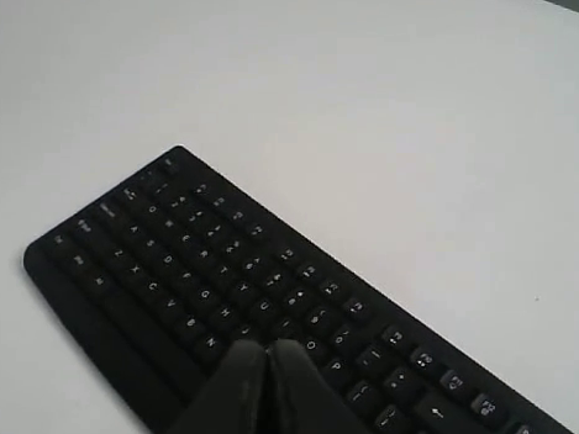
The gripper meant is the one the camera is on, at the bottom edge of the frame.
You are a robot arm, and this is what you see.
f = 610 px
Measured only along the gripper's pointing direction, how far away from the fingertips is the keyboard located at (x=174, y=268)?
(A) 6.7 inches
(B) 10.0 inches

(B) 10.0 inches

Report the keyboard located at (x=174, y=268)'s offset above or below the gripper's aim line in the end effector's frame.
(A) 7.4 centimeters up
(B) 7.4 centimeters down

(B) 7.4 centimeters down

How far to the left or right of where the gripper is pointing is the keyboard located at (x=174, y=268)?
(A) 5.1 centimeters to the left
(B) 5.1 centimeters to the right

(A) 5.1 centimeters to the left

